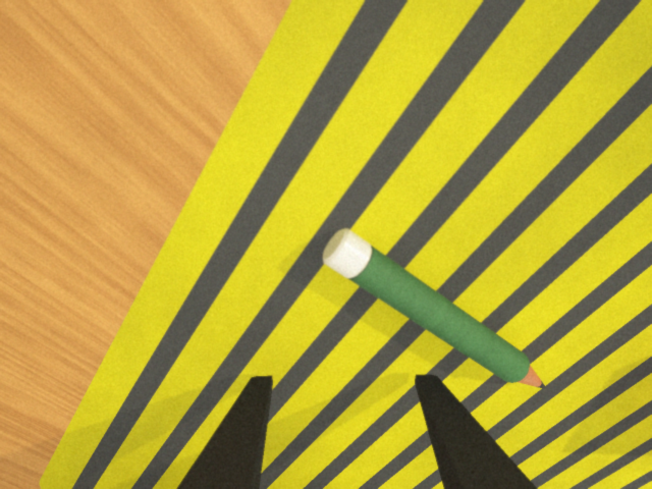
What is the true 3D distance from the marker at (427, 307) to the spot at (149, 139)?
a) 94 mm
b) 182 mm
a) 94 mm

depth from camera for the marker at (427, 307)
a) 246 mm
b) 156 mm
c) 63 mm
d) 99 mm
d) 99 mm

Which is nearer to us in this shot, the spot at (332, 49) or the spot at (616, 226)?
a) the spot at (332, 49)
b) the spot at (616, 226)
a) the spot at (332, 49)

